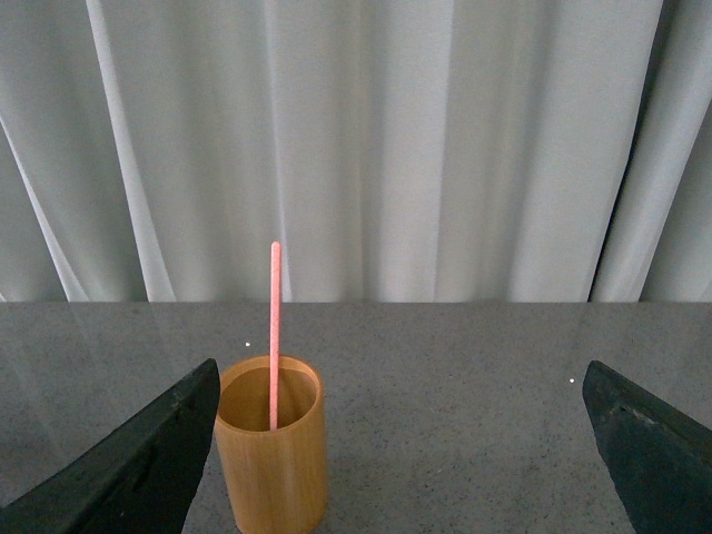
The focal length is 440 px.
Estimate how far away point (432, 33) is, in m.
0.480
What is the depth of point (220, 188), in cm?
60.7
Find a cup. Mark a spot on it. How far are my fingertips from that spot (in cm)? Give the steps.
Where the fingertips would meet: at (390, 371), depth ~ 10.0 cm
Cup: at (273, 467), depth ~ 30.2 cm
Forward = object depth - fingertip depth = 30.2 - 10.0 = 20.2 cm
Right of the fingertips ~ -6.4 cm
Down from the fingertips ~ 11.1 cm
Total distance = sqrt(forward**2 + right**2 + down**2) = sqrt(20.2**2 + (-6.4)**2 + 11.1**2) = 23.9 cm
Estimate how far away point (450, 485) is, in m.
0.396
